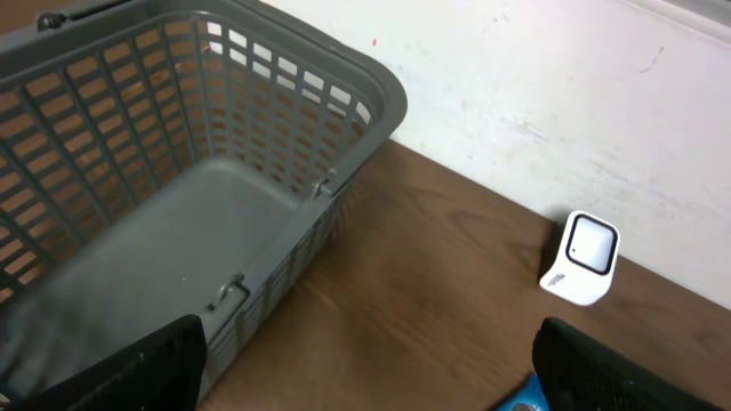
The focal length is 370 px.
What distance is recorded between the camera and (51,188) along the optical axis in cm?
35.4

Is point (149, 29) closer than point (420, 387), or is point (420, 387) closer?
point (149, 29)

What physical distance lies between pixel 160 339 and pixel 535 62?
0.56 m

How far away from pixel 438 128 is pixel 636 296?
1.429 feet

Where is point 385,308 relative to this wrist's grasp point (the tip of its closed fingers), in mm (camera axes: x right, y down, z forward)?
(25, 111, 423)

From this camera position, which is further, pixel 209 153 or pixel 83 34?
pixel 209 153

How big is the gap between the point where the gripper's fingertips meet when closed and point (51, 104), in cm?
38.8

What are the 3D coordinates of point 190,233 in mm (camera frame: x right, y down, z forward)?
(-236, 37, 490)

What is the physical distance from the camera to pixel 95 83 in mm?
358

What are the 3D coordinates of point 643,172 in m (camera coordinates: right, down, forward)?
(0.411, -0.049, 0.548)

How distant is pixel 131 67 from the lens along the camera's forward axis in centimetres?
38.1

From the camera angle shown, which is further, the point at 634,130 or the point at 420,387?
the point at 634,130

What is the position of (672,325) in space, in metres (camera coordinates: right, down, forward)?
(0.489, 0.194, 0.590)

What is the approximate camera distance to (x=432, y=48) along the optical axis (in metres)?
0.56

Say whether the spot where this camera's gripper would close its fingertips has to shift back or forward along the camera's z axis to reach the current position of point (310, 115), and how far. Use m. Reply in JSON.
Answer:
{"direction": "forward", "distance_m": 0.352}

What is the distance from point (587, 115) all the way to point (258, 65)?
45.5 cm

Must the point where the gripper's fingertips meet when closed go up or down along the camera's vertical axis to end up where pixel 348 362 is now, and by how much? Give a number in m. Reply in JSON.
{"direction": "down", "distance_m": 0.164}

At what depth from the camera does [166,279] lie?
45.0 cm

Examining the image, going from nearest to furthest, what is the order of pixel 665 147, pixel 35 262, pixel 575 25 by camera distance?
pixel 35 262 < pixel 575 25 < pixel 665 147

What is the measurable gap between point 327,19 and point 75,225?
46.7 cm

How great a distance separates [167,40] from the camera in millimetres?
382

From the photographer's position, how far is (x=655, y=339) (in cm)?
57.0

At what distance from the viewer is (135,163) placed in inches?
17.61

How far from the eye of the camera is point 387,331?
499 mm

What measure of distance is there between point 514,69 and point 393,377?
1.492ft

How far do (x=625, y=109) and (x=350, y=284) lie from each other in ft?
1.48

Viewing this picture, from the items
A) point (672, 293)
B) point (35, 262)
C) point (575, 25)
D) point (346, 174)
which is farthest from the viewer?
point (672, 293)
